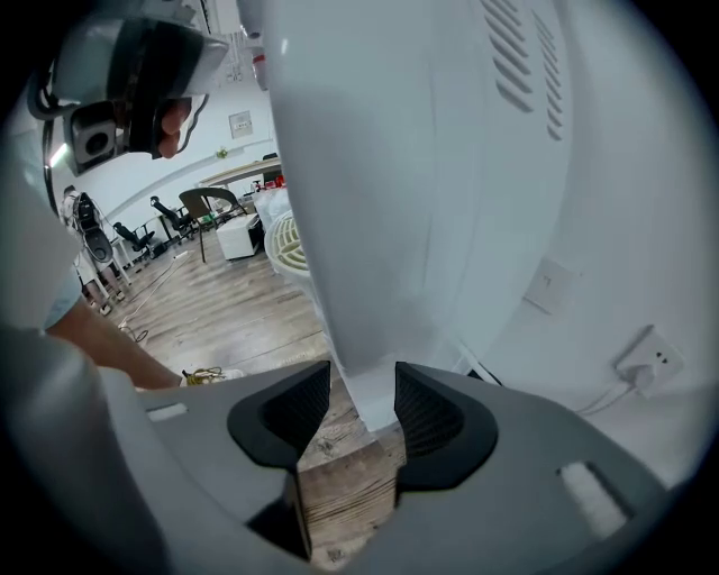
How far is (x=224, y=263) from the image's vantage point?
3.950ft

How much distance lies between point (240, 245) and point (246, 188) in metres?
2.99

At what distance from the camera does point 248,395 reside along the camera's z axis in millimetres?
53

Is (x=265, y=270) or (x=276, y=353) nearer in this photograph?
(x=276, y=353)

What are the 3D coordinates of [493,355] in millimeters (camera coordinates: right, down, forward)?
(286, 158, 292)

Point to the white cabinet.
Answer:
(371, 388)

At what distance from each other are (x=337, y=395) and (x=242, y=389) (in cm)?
44.4

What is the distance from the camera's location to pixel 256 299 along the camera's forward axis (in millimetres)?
782

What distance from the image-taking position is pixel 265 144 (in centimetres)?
249.1

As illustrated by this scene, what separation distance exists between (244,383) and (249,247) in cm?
141.2

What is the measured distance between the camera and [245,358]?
0.51 meters

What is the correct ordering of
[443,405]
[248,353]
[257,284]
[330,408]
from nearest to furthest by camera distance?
[443,405] < [330,408] < [248,353] < [257,284]

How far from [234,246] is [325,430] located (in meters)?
1.35

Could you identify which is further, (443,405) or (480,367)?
(480,367)

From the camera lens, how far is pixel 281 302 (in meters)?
0.75

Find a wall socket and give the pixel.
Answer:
(652, 362)

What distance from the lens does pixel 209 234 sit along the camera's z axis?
2329 millimetres

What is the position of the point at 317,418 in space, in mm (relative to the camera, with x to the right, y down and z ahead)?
(-25, 81, 83)

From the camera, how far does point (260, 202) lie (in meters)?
0.95
